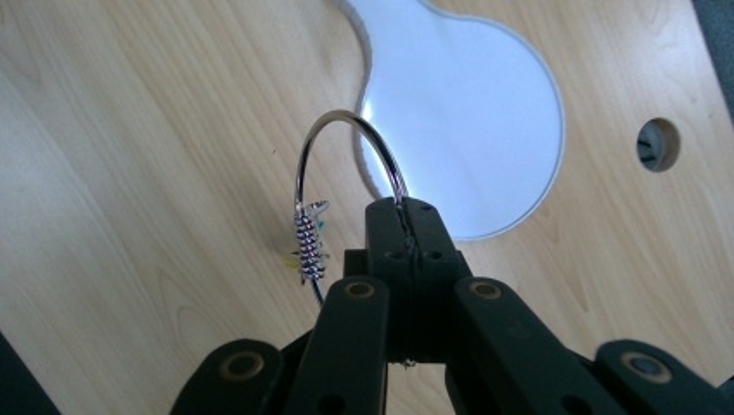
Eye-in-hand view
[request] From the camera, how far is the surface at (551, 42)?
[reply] The surface at (551, 42) is at a depth of 309 mm.
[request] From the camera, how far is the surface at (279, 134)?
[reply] The surface at (279, 134) is at a depth of 267 mm.
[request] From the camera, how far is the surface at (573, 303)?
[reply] The surface at (573, 303) is at a depth of 328 mm.
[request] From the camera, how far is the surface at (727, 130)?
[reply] The surface at (727, 130) is at a depth of 354 mm.
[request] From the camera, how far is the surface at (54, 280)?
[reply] The surface at (54, 280) is at a depth of 243 mm.
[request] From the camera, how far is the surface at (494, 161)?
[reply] The surface at (494, 161) is at a depth of 290 mm.
